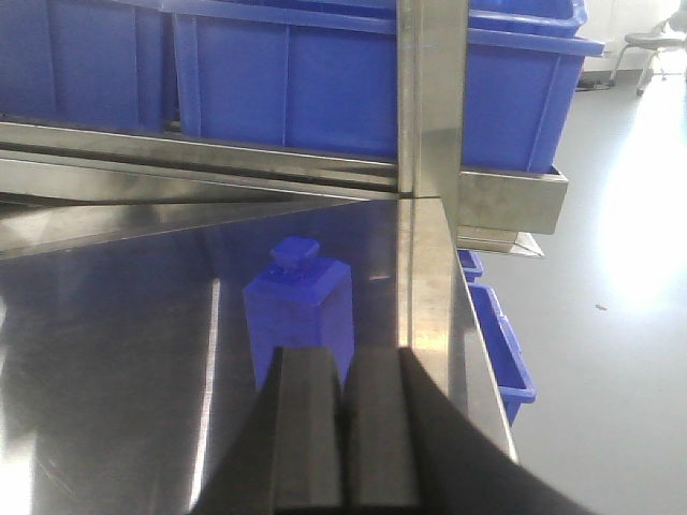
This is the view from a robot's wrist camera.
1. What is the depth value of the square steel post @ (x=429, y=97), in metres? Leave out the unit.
0.53
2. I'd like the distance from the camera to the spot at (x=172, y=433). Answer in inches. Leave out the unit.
11
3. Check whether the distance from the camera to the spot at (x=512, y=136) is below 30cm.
no
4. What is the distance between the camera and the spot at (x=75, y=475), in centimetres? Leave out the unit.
27
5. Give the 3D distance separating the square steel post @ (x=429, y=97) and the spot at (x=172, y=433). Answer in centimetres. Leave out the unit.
38
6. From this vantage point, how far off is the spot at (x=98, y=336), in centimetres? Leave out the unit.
37
